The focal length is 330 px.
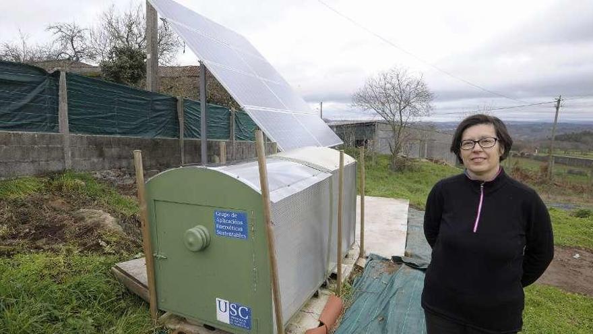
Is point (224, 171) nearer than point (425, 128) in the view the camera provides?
Yes

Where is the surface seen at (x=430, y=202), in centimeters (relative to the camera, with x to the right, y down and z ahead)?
(88, 23, 216)

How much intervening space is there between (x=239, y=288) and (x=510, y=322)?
189 cm

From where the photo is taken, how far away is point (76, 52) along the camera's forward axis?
2208 cm

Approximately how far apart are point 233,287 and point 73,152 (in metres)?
4.33

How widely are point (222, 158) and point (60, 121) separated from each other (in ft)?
9.80

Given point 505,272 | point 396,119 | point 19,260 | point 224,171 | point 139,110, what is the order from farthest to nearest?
point 396,119, point 139,110, point 19,260, point 224,171, point 505,272

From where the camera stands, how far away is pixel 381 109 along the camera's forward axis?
18.3m

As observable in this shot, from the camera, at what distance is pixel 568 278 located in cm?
527

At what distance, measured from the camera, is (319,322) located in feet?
10.7

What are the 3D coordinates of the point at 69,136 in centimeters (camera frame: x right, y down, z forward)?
(-370, -49, 535)

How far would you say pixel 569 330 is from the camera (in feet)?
11.7

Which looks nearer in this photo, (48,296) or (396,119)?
(48,296)

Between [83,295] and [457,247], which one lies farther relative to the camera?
[83,295]

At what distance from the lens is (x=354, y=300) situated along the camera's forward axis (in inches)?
152

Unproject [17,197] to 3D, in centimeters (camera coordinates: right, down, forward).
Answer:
(-369, 40, 436)

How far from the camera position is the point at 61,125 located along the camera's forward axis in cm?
527

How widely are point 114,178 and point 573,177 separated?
22.1 metres

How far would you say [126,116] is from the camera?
21.3 feet

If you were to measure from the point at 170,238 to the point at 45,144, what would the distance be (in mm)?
3525

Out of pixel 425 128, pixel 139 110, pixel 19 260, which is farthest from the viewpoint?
pixel 425 128

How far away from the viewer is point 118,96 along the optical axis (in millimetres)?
6293

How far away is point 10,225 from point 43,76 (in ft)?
8.07
